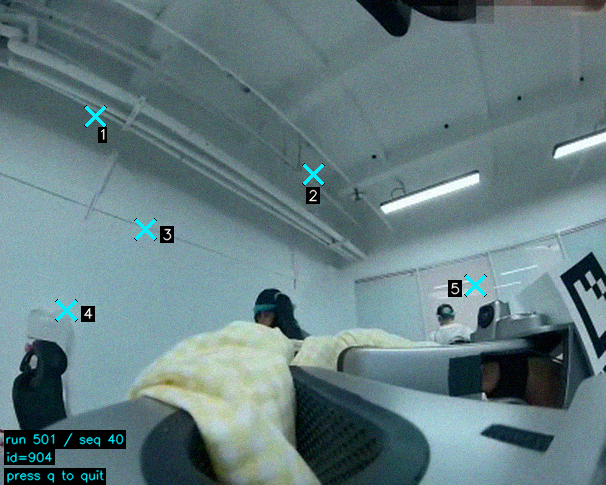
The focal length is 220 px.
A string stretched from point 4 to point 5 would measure 4.2 metres.
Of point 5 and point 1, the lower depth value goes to point 1.
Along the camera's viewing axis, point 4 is 0.9 metres out.
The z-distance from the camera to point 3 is 1.5 metres.
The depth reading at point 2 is 3.4 metres.
